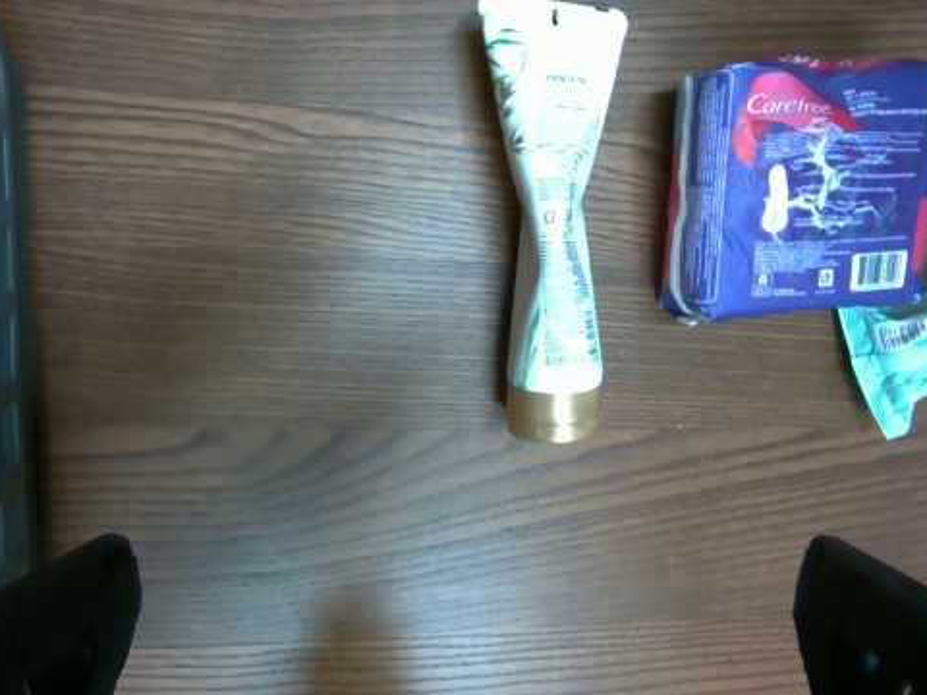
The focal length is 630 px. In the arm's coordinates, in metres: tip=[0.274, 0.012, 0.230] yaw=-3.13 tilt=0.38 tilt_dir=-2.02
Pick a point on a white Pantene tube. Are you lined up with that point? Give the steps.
White Pantene tube: at (551, 39)
Going straight down, the gripper lands at: (372, 362)
Error right in the image ~ 0.079 m
Error up in the image ~ 0.154 m
Image right, in the arm's axes = (cos(yaw), sin(yaw)) = (cos(-3.13), sin(-3.13)) = (-1.000, -0.012)
Image up, in the arm's axes = (-sin(yaw), cos(yaw)) = (0.012, -1.000)
Move = error right * image right + error up * image up = 0.079 * (-1.000, -0.012) + 0.154 * (0.012, -1.000) = (-0.077, -0.155) m
Goal = tip + move = (0.274, 0.012) + (-0.077, -0.155) = (0.197, -0.143) m
Distance to move = sqrt((-0.077)**2 + (-0.155)**2) = 0.173 m
Lined up (within 0.02 m)? 0.173 >= 0.02, so no
